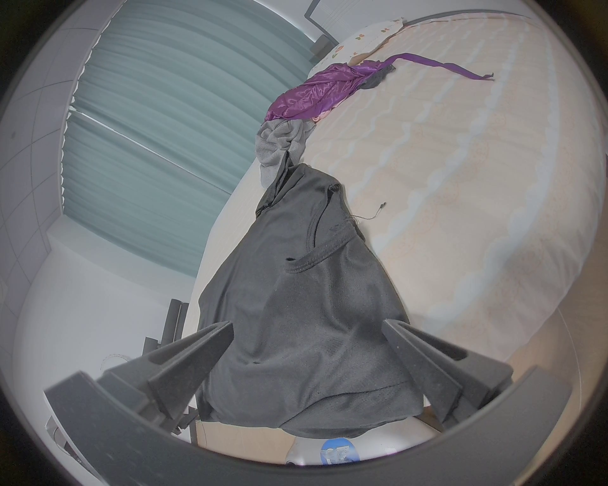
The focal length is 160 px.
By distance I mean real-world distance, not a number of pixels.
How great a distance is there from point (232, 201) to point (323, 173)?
0.94m

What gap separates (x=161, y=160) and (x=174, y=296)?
192.5 cm

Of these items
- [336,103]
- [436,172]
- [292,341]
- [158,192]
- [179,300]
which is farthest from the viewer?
[179,300]

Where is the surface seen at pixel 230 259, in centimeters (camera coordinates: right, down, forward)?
(-21.5, 4.8, 45.1)

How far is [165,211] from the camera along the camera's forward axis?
1.61 m

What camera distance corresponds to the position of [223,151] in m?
1.37

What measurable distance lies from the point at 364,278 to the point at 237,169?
1.76 metres

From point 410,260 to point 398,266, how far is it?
0.01 metres

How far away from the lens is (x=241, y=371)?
0.673 ft

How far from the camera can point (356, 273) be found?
138 mm

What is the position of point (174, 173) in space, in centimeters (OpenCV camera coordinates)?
(-136.4, -73.2, 136.4)

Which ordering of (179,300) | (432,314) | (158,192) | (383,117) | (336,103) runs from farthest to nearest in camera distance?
(179,300)
(158,192)
(336,103)
(383,117)
(432,314)

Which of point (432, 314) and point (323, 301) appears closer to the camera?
point (432, 314)

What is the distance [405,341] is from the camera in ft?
0.21

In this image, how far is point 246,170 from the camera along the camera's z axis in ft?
5.09

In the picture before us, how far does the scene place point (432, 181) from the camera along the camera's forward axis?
116mm

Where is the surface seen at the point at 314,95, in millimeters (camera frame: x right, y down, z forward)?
(29, -426, 374)

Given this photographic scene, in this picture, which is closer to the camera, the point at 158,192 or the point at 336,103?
the point at 336,103

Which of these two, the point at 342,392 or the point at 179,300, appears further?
the point at 179,300

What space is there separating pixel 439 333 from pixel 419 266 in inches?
1.92

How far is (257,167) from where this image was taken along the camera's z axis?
2.833 ft

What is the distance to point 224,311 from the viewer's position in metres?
0.34

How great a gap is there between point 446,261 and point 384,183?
0.337 feet
